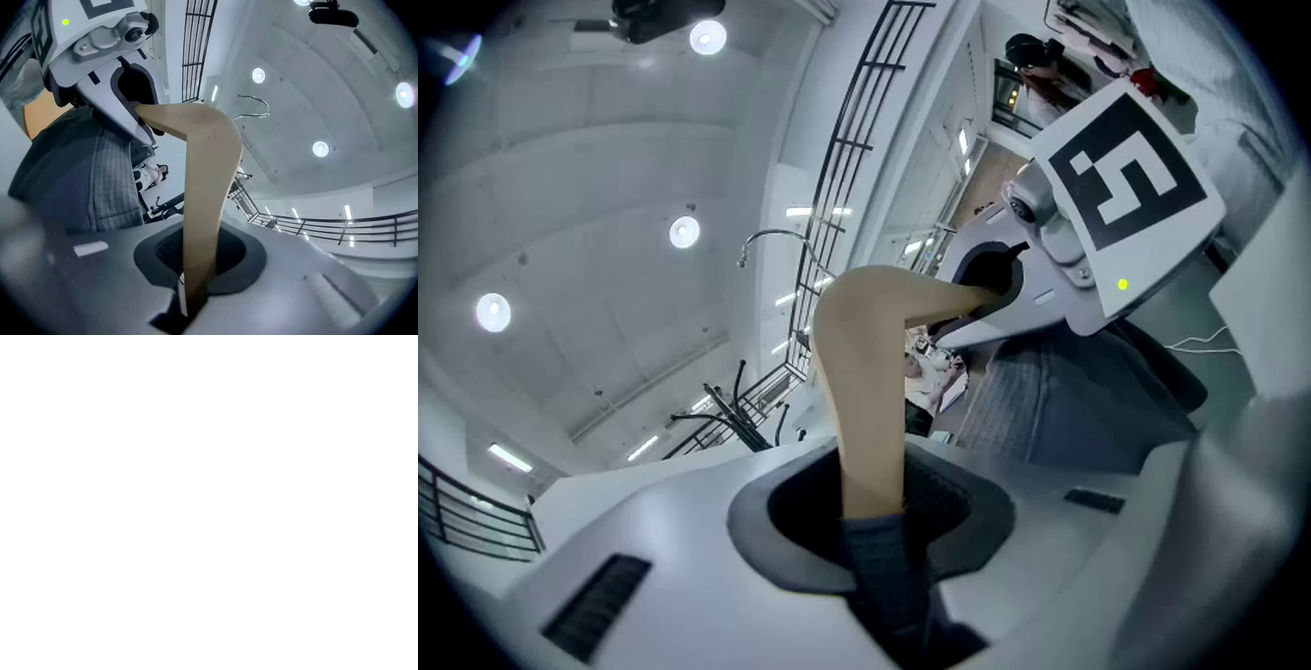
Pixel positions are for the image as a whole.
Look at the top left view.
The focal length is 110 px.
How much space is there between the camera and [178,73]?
2487mm

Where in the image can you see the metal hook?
[254, 115]

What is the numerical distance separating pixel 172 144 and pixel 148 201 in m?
1.815

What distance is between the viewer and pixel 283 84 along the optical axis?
280.7 centimetres

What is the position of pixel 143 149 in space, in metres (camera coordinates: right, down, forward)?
(-1.629, -0.448, 2.377)

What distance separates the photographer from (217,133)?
0.093m

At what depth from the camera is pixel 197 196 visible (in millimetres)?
79

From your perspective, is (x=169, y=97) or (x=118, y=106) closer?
(x=118, y=106)

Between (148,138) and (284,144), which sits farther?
(284,144)

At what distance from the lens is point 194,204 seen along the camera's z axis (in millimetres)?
78

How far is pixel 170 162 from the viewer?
9.987ft

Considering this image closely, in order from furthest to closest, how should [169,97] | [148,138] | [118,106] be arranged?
[169,97] > [148,138] > [118,106]

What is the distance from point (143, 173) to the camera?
232.1cm

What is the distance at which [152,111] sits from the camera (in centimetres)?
9.9

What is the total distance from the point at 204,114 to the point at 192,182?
67 millimetres

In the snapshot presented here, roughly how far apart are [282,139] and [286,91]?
6.703 feet

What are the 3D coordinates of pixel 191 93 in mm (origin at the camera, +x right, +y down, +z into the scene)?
(-703, -2913, 3611)

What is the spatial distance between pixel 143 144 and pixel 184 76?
4001mm
